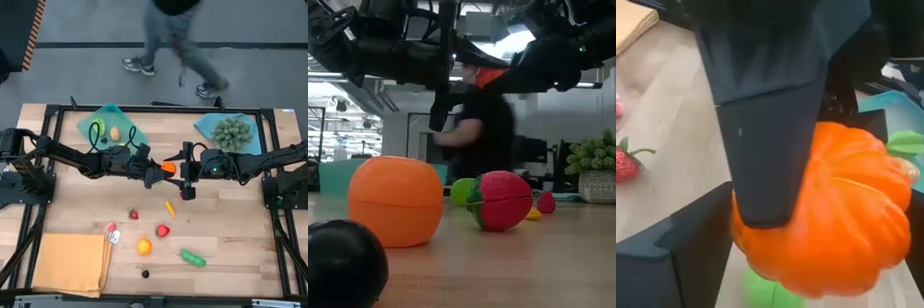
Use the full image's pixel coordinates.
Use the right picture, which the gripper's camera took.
Q1. Fingertips to the pumpkin at <833, 213>, what's the distance? Roughly is fine. Spell it out.
A1. Thirty-two millimetres

